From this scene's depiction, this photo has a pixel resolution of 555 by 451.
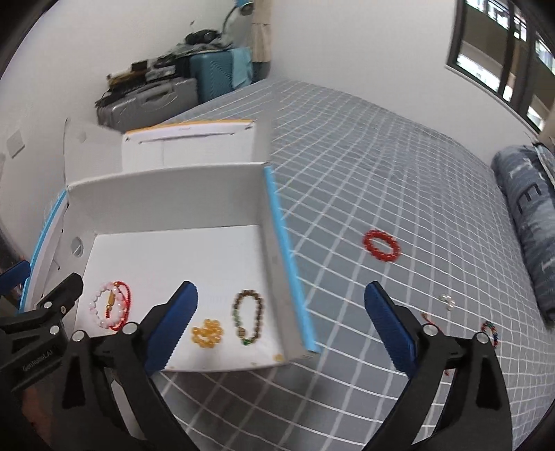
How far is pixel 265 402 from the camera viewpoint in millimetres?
182

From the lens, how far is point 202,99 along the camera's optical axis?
0.84 meters

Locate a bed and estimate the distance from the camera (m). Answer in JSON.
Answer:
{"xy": [364, 167], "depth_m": 0.569}

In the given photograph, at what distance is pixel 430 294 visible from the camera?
0.29 metres

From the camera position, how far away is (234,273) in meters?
0.29

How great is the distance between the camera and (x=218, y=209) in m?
0.31

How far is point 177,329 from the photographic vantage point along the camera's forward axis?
0.276ft

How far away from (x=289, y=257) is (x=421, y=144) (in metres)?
0.91

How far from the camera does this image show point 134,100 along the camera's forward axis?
55.3 centimetres

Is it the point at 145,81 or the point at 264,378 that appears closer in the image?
the point at 264,378

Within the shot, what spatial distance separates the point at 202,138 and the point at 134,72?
0.66 meters

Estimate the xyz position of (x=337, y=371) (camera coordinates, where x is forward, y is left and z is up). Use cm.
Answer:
(21.3, -6.7, -18.0)

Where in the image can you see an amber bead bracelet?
(207, 333)

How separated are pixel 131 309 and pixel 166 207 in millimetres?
161

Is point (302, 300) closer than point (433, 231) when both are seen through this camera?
Yes

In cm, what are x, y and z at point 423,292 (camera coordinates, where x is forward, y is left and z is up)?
(29.6, -23.9, -11.3)

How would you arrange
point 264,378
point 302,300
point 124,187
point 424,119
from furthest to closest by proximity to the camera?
point 424,119 → point 124,187 → point 264,378 → point 302,300

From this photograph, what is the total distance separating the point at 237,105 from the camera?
31.04 inches

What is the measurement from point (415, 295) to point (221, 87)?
1.13 metres

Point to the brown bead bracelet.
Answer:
[248,321]

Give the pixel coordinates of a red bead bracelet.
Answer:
(382, 245)

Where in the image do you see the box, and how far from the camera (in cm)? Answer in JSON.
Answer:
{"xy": [167, 198], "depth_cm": 27.5}
